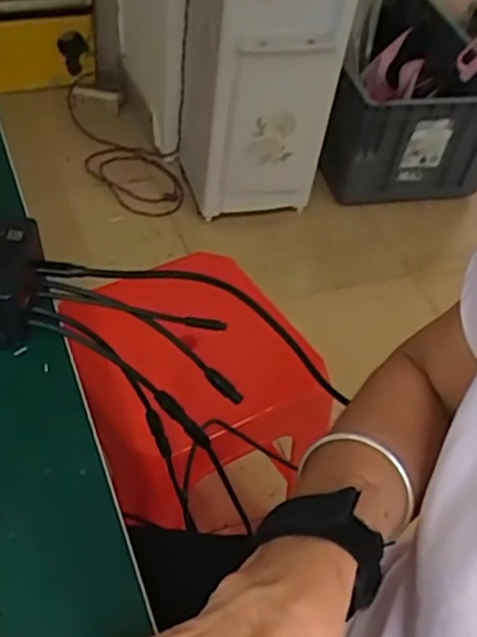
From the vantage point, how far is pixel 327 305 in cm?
172.9

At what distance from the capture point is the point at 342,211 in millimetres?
2017

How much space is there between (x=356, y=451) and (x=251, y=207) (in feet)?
5.18

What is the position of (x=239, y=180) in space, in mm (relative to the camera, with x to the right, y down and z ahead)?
(-2, -346, 1778)

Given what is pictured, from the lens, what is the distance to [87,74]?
2.37 metres

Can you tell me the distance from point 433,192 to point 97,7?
1.23 metres

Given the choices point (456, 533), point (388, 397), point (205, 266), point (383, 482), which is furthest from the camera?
point (205, 266)

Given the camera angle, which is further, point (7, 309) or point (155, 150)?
point (155, 150)

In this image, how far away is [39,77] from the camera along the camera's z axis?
235.1 centimetres

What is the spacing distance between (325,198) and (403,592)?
169.4 centimetres

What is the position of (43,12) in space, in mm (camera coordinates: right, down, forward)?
(-630, -968, 2255)

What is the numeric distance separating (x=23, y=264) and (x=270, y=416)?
41.5cm

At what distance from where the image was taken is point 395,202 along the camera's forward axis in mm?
2103

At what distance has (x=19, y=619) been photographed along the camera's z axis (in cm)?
30.7

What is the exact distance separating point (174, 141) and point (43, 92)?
535mm

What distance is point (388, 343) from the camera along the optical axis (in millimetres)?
1696

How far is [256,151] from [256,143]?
2.3cm

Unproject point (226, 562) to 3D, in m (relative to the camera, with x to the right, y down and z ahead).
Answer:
(-0.010, 0.210, 0.553)

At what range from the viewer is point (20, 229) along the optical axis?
0.43 m

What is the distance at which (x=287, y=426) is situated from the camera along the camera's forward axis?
82.3cm

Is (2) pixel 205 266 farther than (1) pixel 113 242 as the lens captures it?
No

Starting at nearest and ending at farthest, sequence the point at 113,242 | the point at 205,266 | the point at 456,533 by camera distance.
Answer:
the point at 456,533 → the point at 205,266 → the point at 113,242
